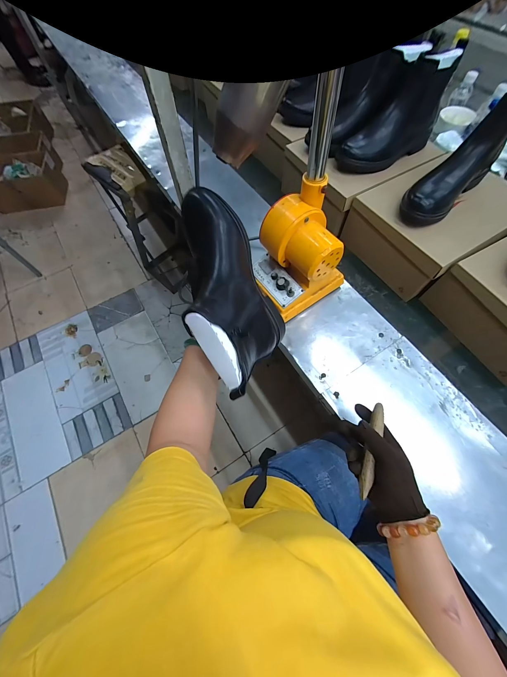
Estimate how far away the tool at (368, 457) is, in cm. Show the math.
Opposite edges: (381, 403), (362, 499)
True size parallel to the image plane ≈ 14.1 cm
Size in pixels = √((381 − 362)² + (499 − 403)²) = 98 px
Focal length ≈ 240 px
Distance = focal length × true size / size in pixels = 240 × 14.1 / 98 = 34.5 cm
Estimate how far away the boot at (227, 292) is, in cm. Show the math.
Opposite edges: (183, 201), (253, 369)
True size parallel to the image plane ≈ 29.0 cm
Size in pixels = √((253 − 183)² + (369 − 201)²) = 182 px
Distance = focal length × true size / size in pixels = 240 × 29.0 / 182 = 38.2 cm
